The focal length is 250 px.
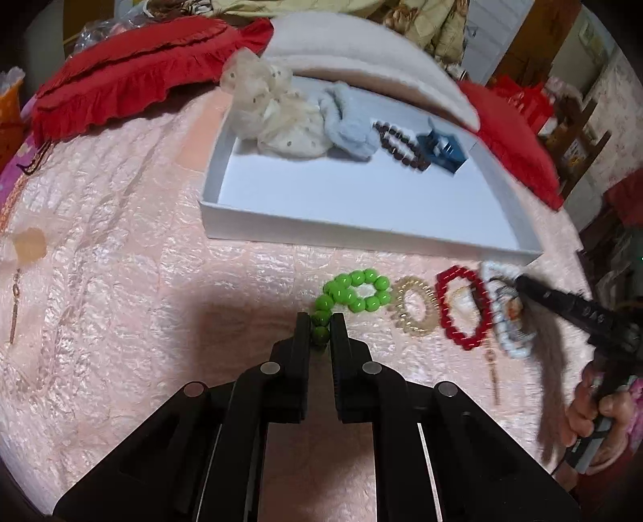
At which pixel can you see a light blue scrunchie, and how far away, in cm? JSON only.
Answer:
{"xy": [350, 121], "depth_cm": 16.9}

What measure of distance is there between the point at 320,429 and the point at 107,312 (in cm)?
13.6

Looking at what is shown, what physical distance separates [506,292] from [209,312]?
241 millimetres

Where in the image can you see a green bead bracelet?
(356, 290)

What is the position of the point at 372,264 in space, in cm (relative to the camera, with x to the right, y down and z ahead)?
(3.6, 0.1, 16.3)

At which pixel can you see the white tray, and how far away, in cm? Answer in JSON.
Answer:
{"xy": [362, 226], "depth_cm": 14.0}

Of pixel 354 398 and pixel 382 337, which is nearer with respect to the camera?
pixel 354 398

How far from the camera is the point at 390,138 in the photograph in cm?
24.9

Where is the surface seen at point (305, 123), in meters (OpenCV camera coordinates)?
(-0.011, -0.119, 0.188)

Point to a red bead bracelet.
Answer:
[462, 308]

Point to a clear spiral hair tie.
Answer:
(414,306)

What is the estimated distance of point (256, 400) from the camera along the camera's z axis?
0.061 meters

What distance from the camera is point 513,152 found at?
0.343m

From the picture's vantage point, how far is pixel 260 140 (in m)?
0.172

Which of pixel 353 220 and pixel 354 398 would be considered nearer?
pixel 354 398

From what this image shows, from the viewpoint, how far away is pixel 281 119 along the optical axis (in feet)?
0.559

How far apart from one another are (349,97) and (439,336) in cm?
20.2

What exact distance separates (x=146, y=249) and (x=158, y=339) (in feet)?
0.189

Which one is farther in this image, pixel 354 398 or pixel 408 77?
pixel 408 77

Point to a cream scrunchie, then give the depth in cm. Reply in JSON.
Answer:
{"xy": [273, 117], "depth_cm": 16.5}

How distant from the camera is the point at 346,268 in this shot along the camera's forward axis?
0.157 meters

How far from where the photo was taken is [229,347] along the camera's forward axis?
0.117 metres

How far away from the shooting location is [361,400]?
6.7 cm
